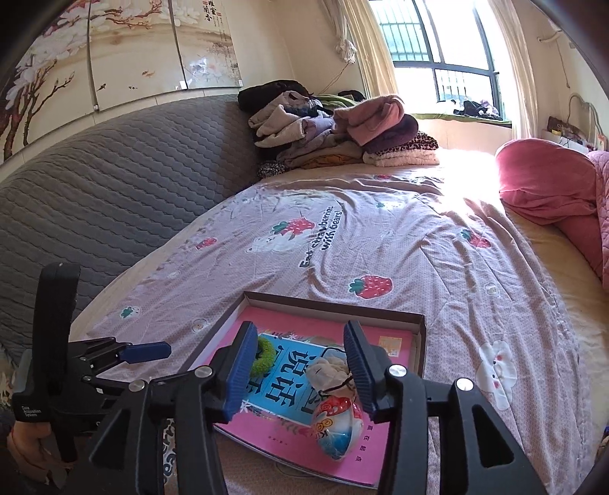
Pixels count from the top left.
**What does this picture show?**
A bedroom seen from a robot or hand-held gripper, with a shallow tray of small items on a bed and a pile of folded clothes farther back.

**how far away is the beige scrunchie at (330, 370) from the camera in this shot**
Around 0.220 meters.

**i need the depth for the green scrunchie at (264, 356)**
Around 0.294 meters.

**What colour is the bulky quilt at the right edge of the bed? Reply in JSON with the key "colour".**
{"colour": "pink"}

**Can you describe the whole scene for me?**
A bed with a strawberry-patterned sheet fills most of the view, with a grey quilted headboard along the left and a sunny, curtained window at the back. Clothes are stacked at the far end of the bed, and panels of blossom artwork hang on the wall. In the foreground, black gripper fingers with blue parts reach toward a dark-rimmed tray with a pink base holding a few small objects.

